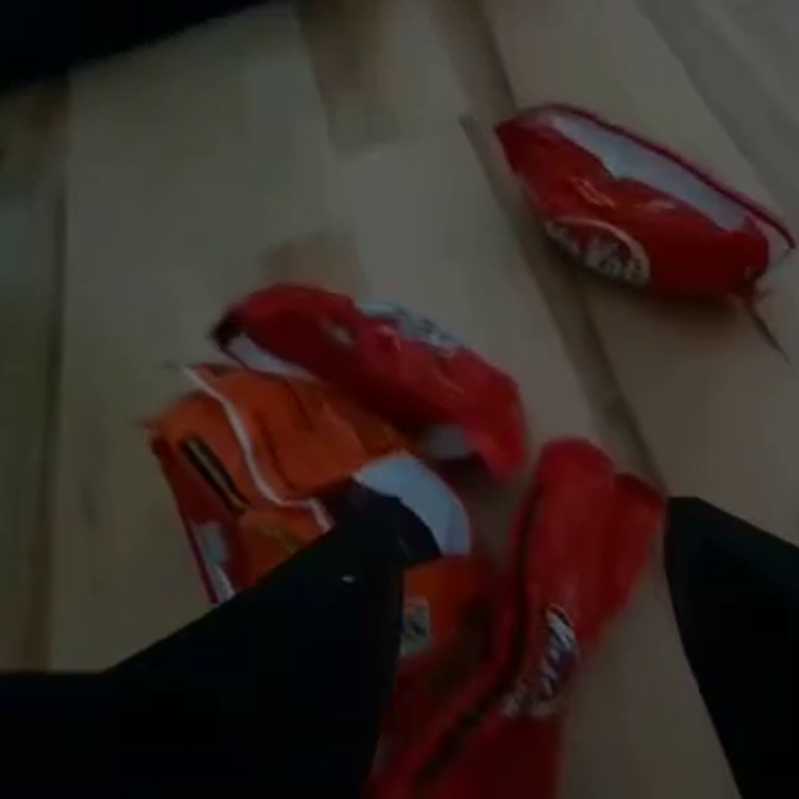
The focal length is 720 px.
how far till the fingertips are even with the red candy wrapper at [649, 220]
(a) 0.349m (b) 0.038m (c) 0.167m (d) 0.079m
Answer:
(d)
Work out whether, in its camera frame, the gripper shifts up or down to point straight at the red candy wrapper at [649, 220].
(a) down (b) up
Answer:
(b)
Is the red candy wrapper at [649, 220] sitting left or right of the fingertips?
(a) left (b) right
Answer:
(b)
